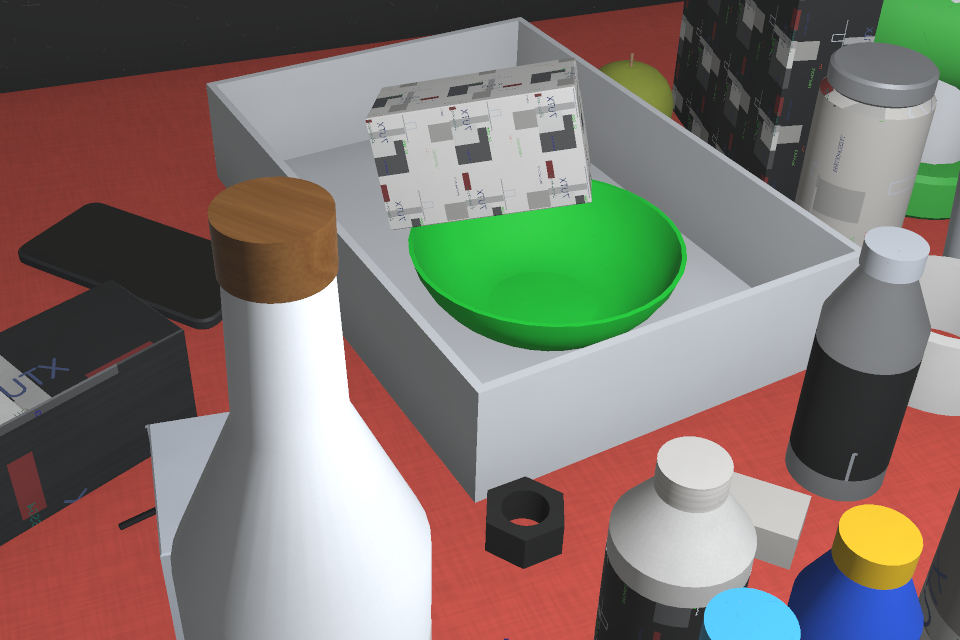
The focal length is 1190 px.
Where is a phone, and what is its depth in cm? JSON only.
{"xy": [132, 261], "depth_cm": 77.8}
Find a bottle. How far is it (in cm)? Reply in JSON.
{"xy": [862, 370], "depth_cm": 58.0}
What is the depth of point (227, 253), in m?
0.276
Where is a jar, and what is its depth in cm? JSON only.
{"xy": [867, 137], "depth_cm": 71.5}
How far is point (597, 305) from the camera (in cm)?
75.4
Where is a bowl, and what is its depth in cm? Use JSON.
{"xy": [554, 270], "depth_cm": 78.4}
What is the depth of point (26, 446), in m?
0.576
